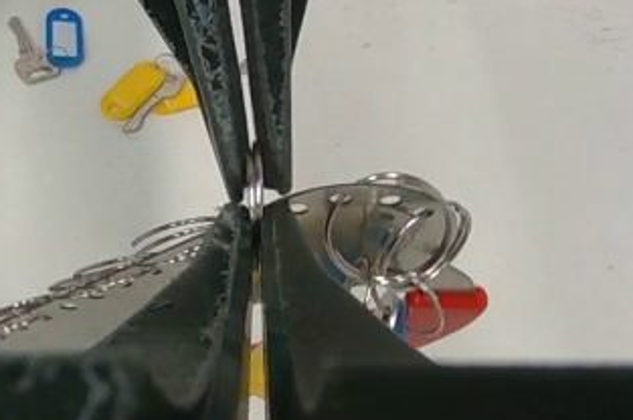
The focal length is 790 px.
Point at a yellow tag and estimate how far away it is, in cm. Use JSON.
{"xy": [138, 83], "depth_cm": 47.1}
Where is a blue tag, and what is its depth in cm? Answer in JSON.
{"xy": [63, 21], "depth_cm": 49.1}
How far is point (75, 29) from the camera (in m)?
0.490
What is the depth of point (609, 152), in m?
0.530
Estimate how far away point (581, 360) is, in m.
0.435
